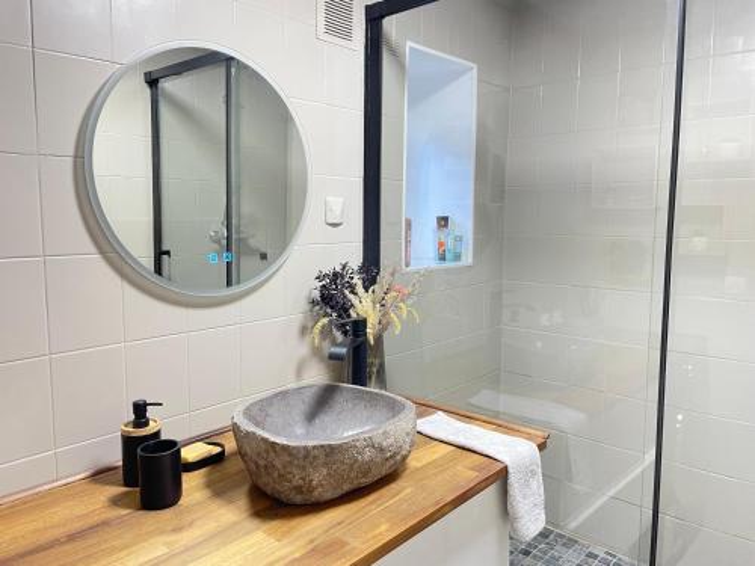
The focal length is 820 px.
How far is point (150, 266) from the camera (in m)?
1.813
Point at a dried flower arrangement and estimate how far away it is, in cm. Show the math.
Location: (361, 301)
Edge pixels: (311, 302), (414, 299)
Apparent size = sqrt((414 - 311)**2 + (302 - 299)**2) = 103 px
Real size ~ 27.7 cm
Distance = focal length * real size / apparent size = 820 * 27.7 / 103 = 220.5 cm
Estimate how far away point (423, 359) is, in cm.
253.6
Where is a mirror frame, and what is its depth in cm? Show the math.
Location: (98, 204)
Edge pixels: (135, 56), (231, 295)
Apparent size = sqrt((231 - 135)**2 + (295 - 56)**2) = 258 px
Real size ~ 53.5 cm
Distance = focal length * real size / apparent size = 820 * 53.5 / 258 = 170.0 cm
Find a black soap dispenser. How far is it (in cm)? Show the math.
Location: (138, 438)
Edge pixels: (126, 485), (147, 402)
Apparent size = sqrt((147 - 126)**2 + (485 - 402)**2) = 86 px
Real size ~ 17.8 cm
Distance = focal length * real size / apparent size = 820 * 17.8 / 86 = 169.7 cm
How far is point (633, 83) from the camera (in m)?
2.281
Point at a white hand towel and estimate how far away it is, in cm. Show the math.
Location: (508, 455)
Edge pixels: (437, 412), (544, 510)
Apparent size = sqrt((544 - 437)**2 + (510 - 412)**2) = 145 px
Real size ~ 33.1 cm
Distance = focal length * real size / apparent size = 820 * 33.1 / 145 = 187.2 cm
